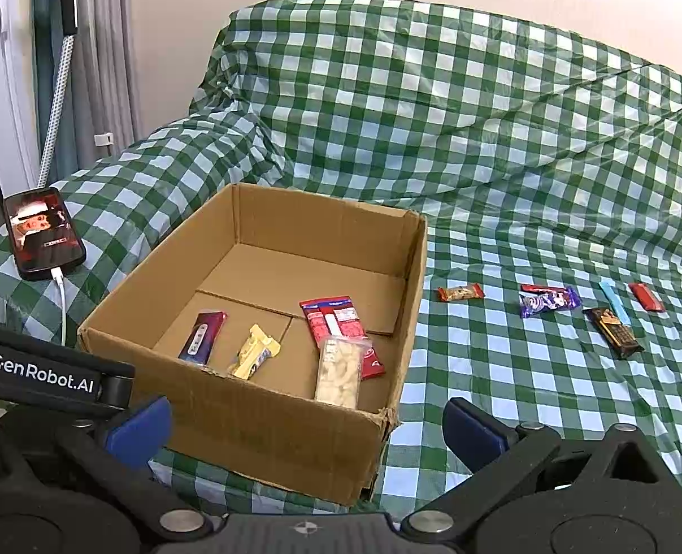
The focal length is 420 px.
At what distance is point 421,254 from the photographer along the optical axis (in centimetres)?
45.9

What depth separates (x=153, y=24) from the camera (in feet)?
3.009

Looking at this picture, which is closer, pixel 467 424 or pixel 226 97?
pixel 467 424

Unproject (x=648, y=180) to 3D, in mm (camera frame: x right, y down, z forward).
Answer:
(643, -208, 692)

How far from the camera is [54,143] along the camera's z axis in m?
0.716

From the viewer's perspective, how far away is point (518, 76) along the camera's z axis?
698 mm

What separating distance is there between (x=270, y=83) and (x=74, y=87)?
471mm

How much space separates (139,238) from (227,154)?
292 mm

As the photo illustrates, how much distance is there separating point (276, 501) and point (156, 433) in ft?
0.935

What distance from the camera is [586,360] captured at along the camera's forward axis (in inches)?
20.00

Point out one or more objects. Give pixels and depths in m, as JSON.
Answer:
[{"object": "open cardboard box", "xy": [254, 429], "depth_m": 0.312}, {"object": "red bar", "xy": [646, 297], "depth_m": 0.629}, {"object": "orange bar", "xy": [459, 293], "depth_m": 0.613}, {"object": "blue stick", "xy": [615, 302], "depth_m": 0.613}, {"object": "purple packet", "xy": [550, 302], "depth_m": 0.588}, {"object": "dark bar", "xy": [614, 331], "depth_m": 0.539}]

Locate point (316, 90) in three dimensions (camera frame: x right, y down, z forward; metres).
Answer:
(-0.043, -0.367, 0.776)

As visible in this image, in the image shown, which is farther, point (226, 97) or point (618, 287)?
point (226, 97)

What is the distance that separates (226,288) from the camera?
53.5 centimetres

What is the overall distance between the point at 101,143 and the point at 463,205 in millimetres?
807

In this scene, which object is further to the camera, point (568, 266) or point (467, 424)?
point (568, 266)

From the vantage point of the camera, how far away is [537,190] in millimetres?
750

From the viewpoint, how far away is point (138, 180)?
0.510 metres
